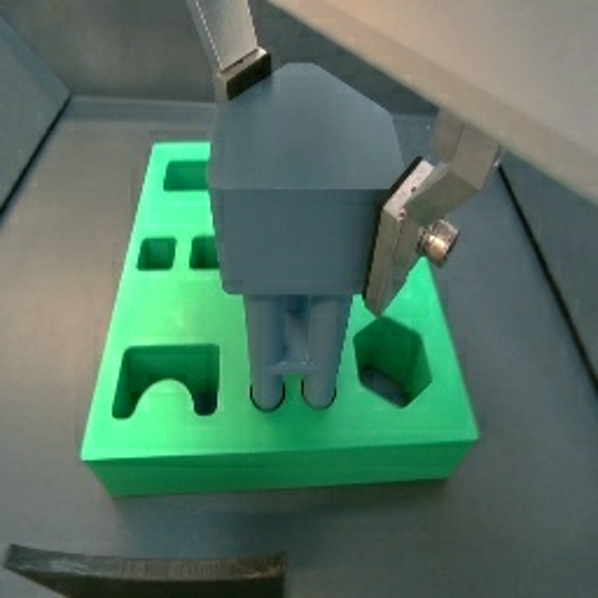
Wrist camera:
For this photo, is the spot at pixel column 571, row 440 or the spot at pixel column 54, row 559 closer to the camera?
[1] the spot at pixel column 54, row 559 [2] the spot at pixel column 571, row 440
Answer: [1]
Kindly provide the distance between the spot at pixel column 246, row 496 and the spot at pixel column 64, row 325.
[1] 114 mm [2] 70 mm [3] 43 mm [4] 185 mm
Answer: [4]
How far away from the viewer does the spot at pixel column 15, row 206 sit?
[1] 535 mm [2] 360 mm [3] 243 mm [4] 795 mm
Answer: [2]
How much more distant from the viewpoint is the spot at pixel column 78, row 22 than the spot at pixel column 64, row 325?
[1] 122 mm [2] 60 mm
Answer: [1]
Could you estimate how far the spot at pixel column 386, row 428 is from the camera?
[1] 457 mm [2] 215 mm [3] 101 mm
Answer: [2]
What's the z-distance of the spot at pixel column 246, row 496 from the camera?
[1] 151 mm [2] 239 mm
Answer: [2]
